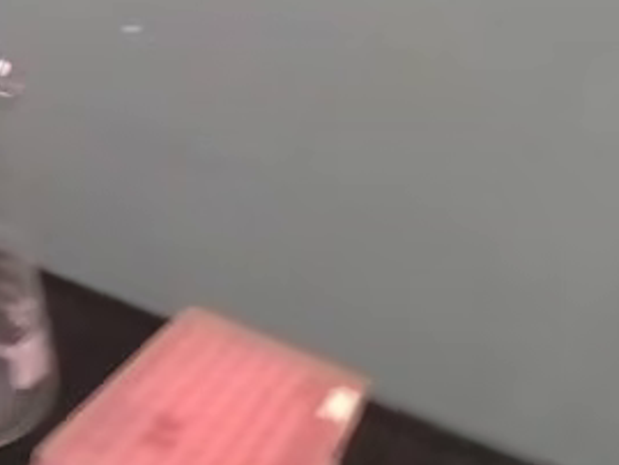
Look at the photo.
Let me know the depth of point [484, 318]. 66.3 cm
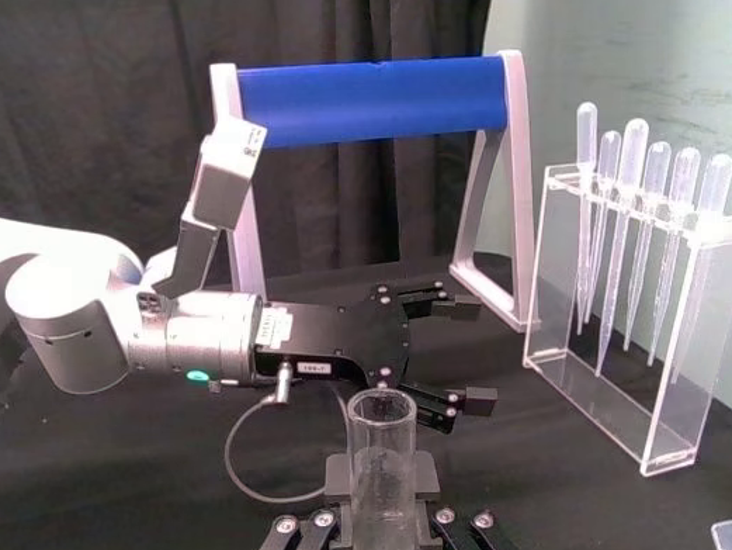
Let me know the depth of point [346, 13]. 91.2 cm
